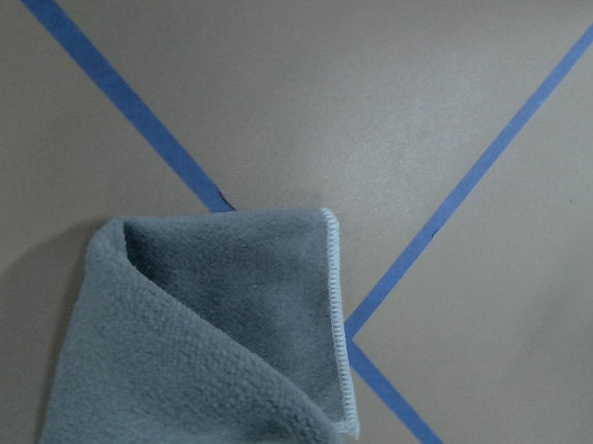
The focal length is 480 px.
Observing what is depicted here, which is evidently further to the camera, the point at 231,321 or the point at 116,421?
the point at 231,321

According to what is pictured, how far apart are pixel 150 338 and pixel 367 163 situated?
14.7cm

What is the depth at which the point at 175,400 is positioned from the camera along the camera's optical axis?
0.17m

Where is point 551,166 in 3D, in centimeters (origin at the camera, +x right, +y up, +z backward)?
(17.1, 3.7, -31.9)

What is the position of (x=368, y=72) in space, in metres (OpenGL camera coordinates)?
(0.039, 0.080, -0.257)

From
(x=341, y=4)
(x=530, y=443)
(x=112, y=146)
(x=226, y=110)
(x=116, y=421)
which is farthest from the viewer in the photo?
(x=530, y=443)

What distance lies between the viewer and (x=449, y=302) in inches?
11.19

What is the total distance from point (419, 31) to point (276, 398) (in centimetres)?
21.3

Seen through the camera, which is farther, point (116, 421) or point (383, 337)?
point (383, 337)

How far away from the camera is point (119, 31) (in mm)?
204

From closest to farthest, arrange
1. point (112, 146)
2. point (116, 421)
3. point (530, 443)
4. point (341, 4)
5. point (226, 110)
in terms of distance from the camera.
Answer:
point (116, 421), point (112, 146), point (226, 110), point (341, 4), point (530, 443)

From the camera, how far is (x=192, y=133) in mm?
218

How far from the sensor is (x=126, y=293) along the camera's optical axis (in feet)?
0.55

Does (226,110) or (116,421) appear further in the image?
(226,110)

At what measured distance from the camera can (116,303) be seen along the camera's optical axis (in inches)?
6.59

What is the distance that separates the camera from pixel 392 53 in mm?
263

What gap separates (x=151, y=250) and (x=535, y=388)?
27.2 cm

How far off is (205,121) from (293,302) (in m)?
0.10

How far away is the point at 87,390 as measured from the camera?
16.8cm

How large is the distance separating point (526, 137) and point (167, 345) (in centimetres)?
25.9

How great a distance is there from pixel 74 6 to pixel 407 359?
239 millimetres

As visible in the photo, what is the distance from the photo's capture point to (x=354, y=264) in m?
0.26

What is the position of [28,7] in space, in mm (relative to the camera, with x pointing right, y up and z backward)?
(-105, 84, -190)
